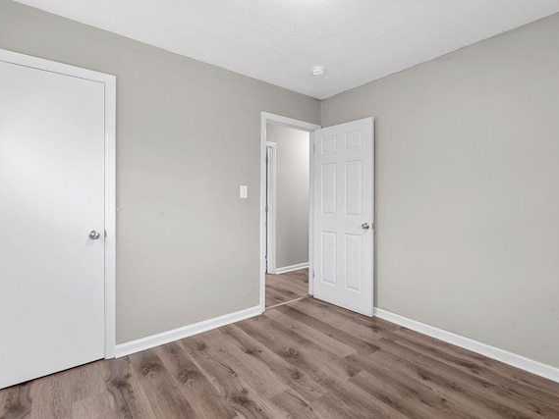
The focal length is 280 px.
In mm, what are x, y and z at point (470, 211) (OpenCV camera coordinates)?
(1583, 16, 2378)

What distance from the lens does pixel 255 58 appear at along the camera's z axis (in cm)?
255

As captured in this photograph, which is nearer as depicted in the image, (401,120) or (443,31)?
(443,31)

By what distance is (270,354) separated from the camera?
2.25 meters

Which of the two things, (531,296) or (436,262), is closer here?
(531,296)

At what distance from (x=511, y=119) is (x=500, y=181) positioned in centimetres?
47

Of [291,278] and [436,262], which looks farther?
[291,278]

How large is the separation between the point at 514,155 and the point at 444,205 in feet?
2.01

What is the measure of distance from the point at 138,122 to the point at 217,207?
100 cm

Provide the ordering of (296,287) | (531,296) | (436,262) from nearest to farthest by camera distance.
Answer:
(531,296), (436,262), (296,287)

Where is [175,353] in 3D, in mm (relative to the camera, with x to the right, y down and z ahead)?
(-844, 1167, 2261)

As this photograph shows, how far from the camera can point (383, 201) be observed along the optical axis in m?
3.00

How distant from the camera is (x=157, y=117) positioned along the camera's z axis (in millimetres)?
2362

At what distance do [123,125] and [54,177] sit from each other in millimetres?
618

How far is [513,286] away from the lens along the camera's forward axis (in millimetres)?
2167

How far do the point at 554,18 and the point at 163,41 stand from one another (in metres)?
2.85

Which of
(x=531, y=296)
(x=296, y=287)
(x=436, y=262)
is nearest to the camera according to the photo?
(x=531, y=296)

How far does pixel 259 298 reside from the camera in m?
3.07

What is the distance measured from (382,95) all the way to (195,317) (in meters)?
2.91

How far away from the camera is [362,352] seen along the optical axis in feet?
7.54

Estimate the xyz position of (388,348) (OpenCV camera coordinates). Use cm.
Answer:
(91, 116, 237)

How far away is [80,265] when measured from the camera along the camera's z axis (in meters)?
2.03

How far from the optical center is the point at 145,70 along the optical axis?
231 cm
